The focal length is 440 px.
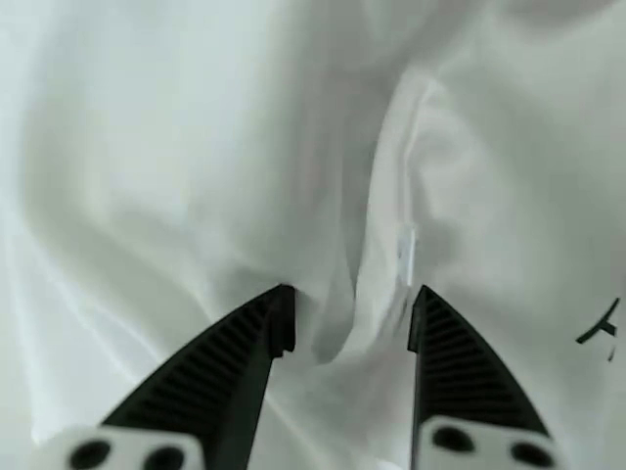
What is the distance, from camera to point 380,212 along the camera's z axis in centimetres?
13.9

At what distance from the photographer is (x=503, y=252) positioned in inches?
5.54

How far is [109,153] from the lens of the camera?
0.461ft

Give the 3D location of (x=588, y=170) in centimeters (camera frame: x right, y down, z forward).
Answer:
(8.2, -1.9, 13.2)

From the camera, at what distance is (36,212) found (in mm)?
142

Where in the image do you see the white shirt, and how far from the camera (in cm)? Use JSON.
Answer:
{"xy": [196, 176], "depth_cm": 14.0}

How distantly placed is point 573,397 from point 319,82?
137 mm

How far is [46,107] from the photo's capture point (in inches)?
5.28

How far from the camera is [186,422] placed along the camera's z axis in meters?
0.089

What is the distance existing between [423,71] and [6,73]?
12.2 cm

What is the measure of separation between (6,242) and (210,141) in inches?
3.03

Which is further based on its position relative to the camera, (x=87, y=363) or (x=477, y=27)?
(x=87, y=363)

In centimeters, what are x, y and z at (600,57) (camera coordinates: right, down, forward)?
(8.0, -5.0, 12.4)

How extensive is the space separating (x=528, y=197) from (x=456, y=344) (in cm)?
5.5

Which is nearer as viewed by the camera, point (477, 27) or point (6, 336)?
point (477, 27)

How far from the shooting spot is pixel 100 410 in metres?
0.166

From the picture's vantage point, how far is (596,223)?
135 millimetres
